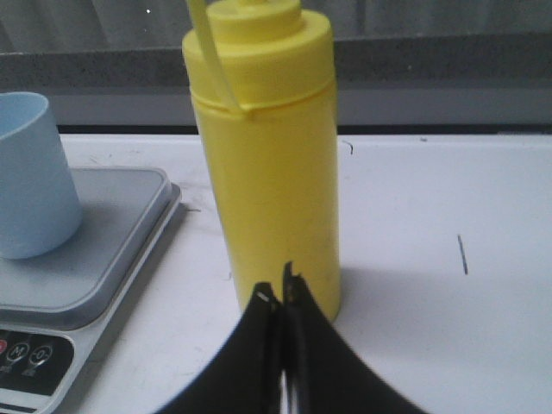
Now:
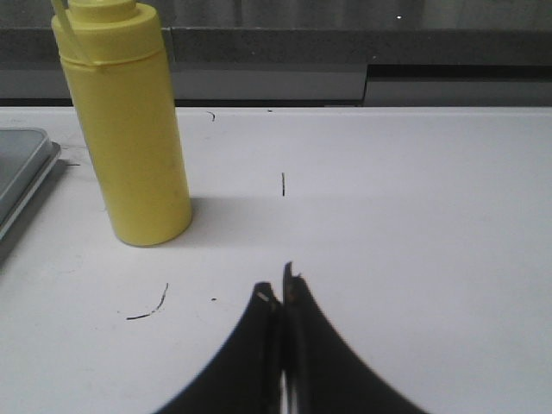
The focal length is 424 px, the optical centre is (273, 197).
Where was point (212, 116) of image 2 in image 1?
[350, 147]
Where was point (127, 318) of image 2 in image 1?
out of view
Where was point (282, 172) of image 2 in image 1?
[457, 235]
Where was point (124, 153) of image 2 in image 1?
[269, 231]
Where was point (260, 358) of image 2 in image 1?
on the gripper
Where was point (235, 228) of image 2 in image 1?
[405, 323]
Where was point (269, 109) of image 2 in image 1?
[422, 138]
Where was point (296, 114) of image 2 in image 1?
[461, 143]
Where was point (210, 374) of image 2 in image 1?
on the gripper
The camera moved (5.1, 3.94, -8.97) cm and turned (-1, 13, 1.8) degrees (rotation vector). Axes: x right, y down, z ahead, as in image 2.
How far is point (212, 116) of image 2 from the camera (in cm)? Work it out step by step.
Match in image 1: (350, 147)
Lens distortion: small
Corrected for the turn = (350, 147) rotated by (1, -13, -1.8) degrees = (251, 139)
Disparity in x = 251 - 212 = 39 px
Pixels from centre = 251 - 273 = -22 px
Depth = (focal length × move right - pixels from centre × move ahead) / disparity = (424 × 5.1 - (-22) × (-8.97)) / 39 = (2162.4 - 197.34) / 39 = 1965.06 / 39 = 50.4 cm
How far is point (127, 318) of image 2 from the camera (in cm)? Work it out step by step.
Match in image 1: out of view, so can't triangulate
Depth by eye ≈ 27.3 cm
